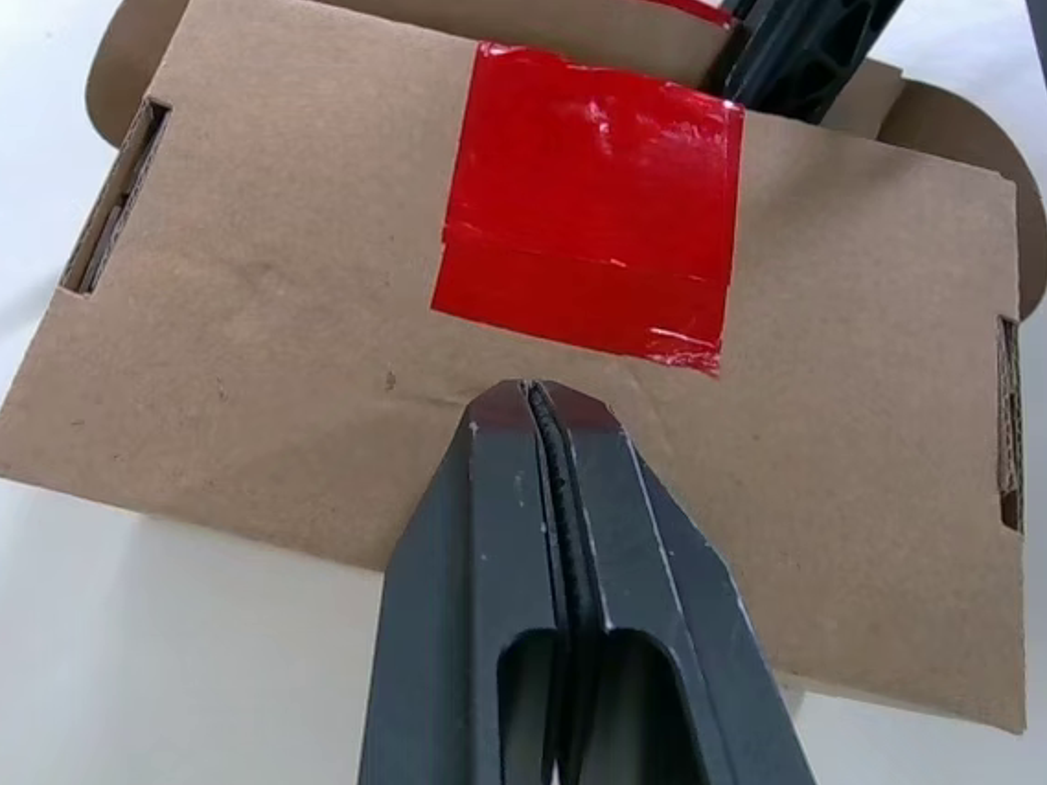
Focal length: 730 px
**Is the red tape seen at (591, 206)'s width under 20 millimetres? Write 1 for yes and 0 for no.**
0

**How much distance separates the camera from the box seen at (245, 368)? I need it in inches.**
Looks like 3.9 inches.

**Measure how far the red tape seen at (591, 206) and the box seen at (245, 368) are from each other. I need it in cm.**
Close to 5.7 centimetres.

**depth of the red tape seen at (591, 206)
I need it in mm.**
114 millimetres from the camera.

